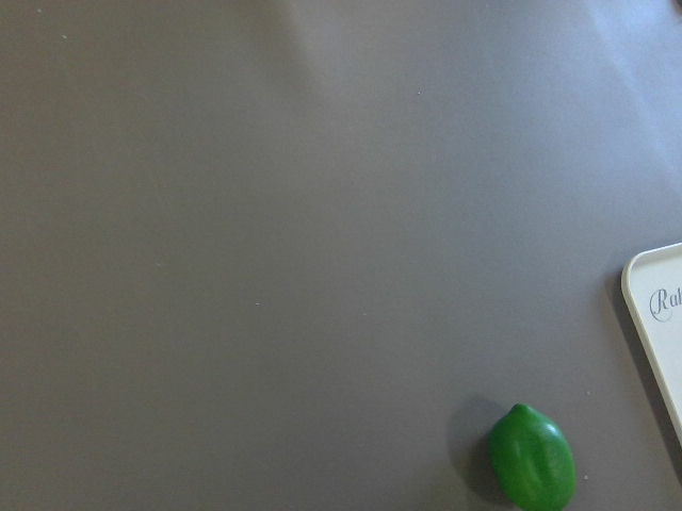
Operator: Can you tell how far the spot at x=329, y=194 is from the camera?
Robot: Approximately 37.6 centimeters.
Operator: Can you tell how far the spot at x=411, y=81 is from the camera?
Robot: Approximately 43.1 centimeters.
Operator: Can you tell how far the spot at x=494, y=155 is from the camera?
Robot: Approximately 43.2 centimeters.
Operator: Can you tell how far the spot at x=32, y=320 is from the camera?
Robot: Approximately 29.5 centimeters.
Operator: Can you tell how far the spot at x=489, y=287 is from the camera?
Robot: Approximately 39.2 centimeters.
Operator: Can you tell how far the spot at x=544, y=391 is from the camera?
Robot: Approximately 37.8 centimeters.
